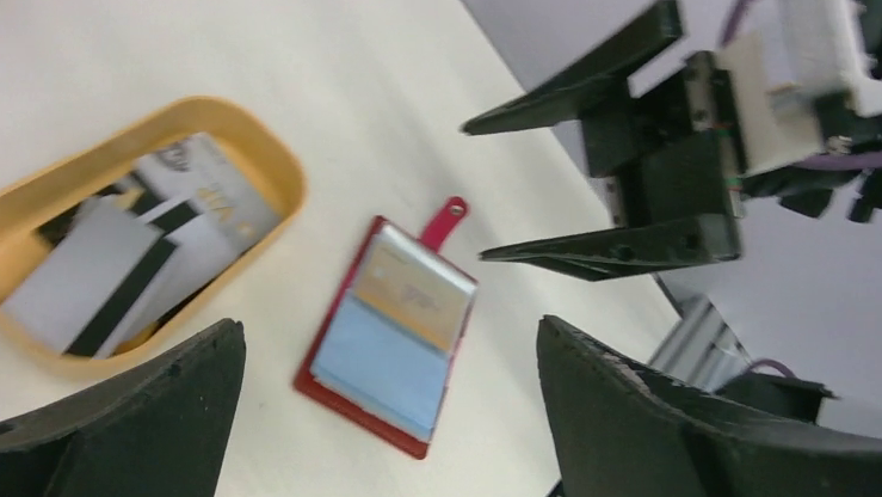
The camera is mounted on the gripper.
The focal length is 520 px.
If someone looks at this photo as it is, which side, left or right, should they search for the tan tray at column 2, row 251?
left
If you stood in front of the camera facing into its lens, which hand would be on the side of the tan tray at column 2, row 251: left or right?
right
